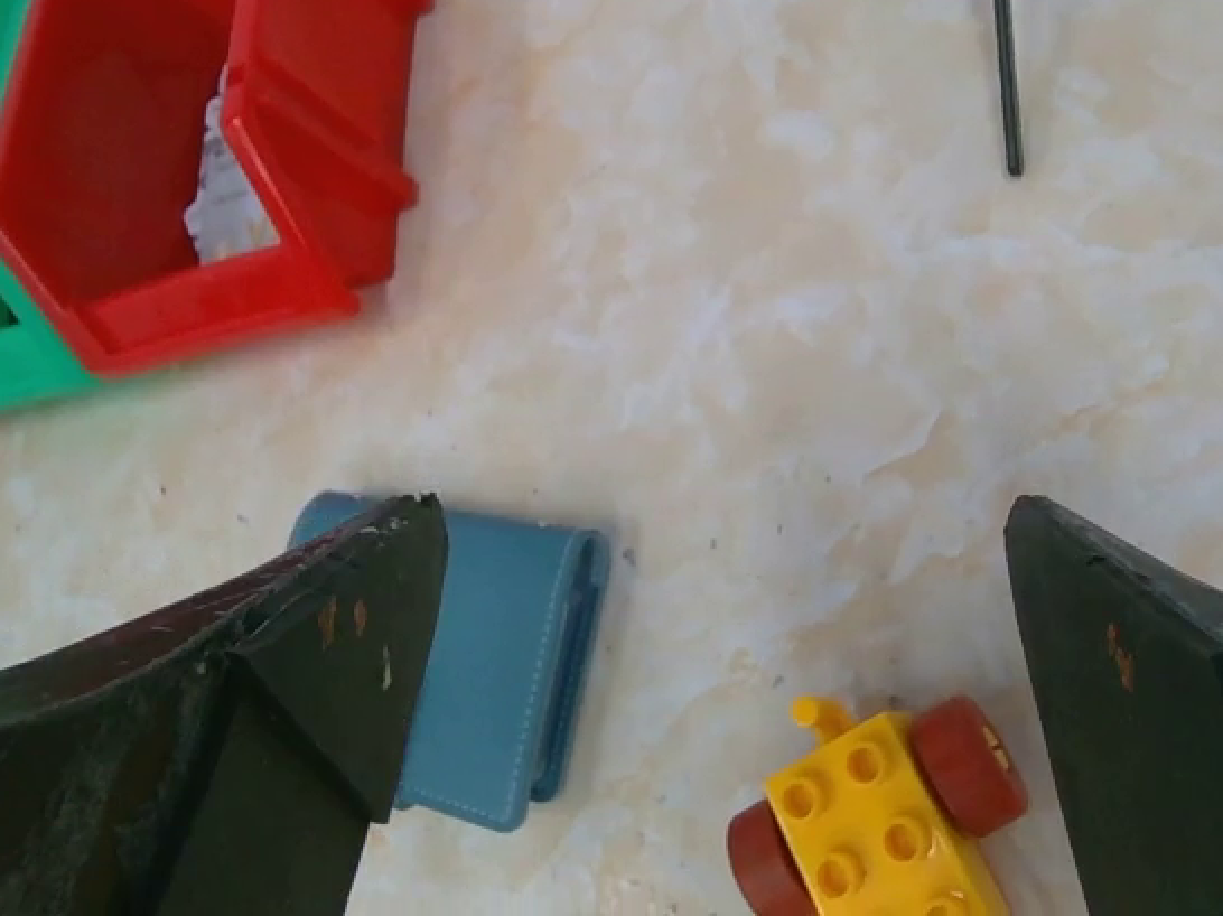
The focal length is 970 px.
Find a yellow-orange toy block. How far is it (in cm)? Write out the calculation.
Pixel: (885, 858)
Edges: (796, 860), (930, 793)
Apparent size = sqrt((930 - 796)**2 + (860 - 793)**2) = 150 px
Actual size ~ 3.2 cm
Depth = focal length * actual size / apparent size = 970 * 3.2 / 150 = 20.7 cm
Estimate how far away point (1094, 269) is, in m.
0.24
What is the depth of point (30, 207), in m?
0.33
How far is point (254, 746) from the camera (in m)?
0.09
